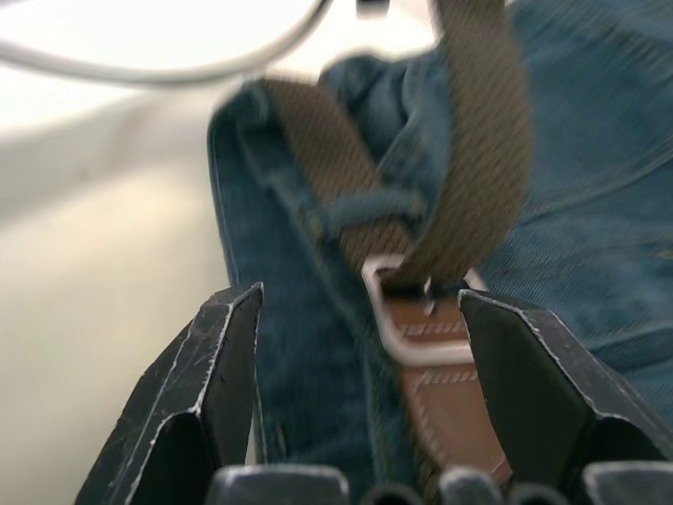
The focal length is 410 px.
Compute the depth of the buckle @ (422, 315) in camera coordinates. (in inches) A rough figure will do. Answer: About 4 inches from the camera.
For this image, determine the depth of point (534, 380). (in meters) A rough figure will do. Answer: About 0.07 meters.
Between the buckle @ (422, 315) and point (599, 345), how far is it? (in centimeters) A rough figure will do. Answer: Around 8 centimeters, point to point.
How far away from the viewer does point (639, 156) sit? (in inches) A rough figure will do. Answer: That's 9 inches.
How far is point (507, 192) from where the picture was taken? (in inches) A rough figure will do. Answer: Roughly 4 inches.
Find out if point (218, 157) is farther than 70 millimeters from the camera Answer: Yes.
